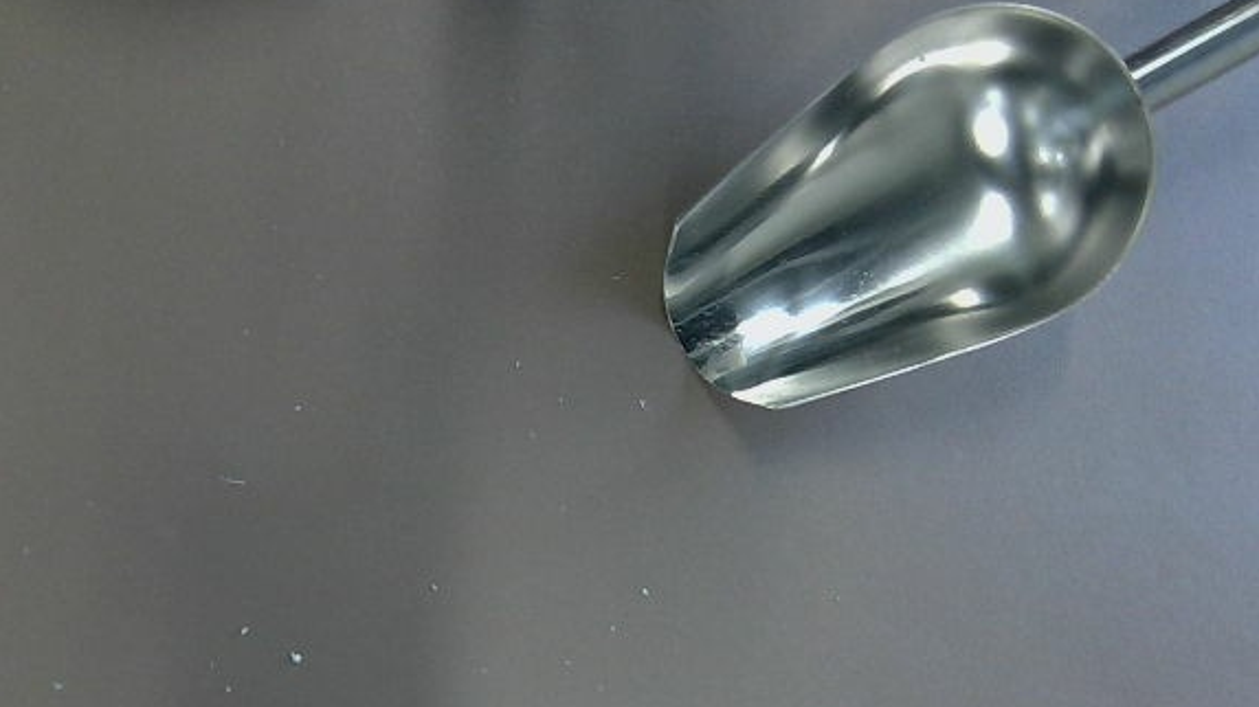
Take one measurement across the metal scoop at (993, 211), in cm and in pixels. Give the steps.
Actual size ≈ 9.8 cm
Edge pixels: (904, 33), (1047, 319)
Size in the image = √((1047 - 904)² + (319 - 33)²) = 320 px
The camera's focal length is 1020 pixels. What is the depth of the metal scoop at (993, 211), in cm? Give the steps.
Distance from the camera = focal length · actual size / size in the image = 1020 · 9.8 / 320 = 31.2 cm
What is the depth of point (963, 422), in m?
0.34
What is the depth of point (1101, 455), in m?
0.34
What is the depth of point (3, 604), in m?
0.34
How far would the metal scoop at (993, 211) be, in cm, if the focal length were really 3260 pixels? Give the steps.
Distance from the camera = focal length · actual size / size in the image = 3260 · 9.8 / 320 = 99.8 cm
